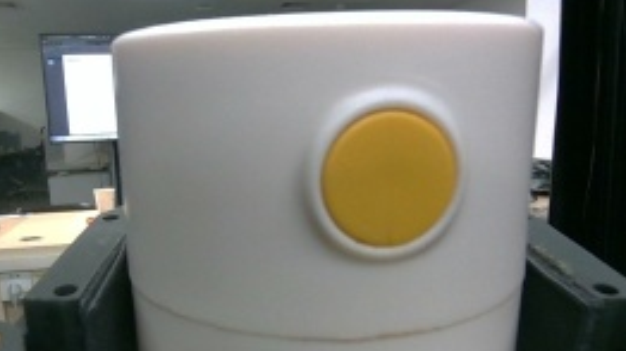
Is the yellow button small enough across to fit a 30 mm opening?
yep
